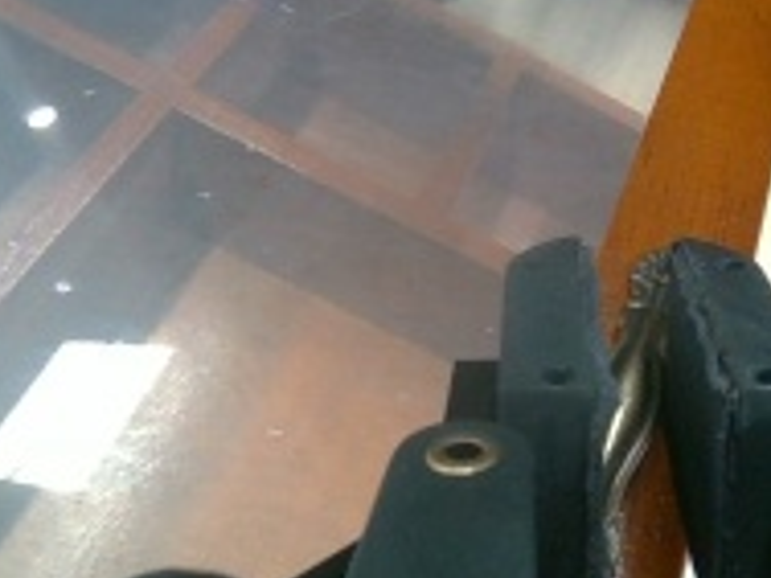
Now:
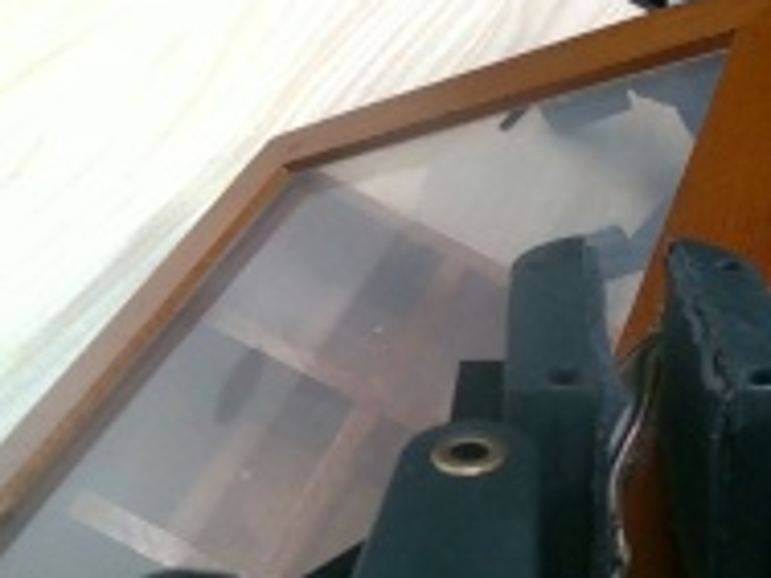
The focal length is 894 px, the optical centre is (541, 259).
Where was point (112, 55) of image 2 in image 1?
out of view
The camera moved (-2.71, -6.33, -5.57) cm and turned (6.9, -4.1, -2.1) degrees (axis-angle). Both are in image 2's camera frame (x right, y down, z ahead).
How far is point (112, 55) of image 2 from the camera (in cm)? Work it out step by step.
In image 1: out of view, so can't triangulate
Estimated depth ≈ 37.8 cm
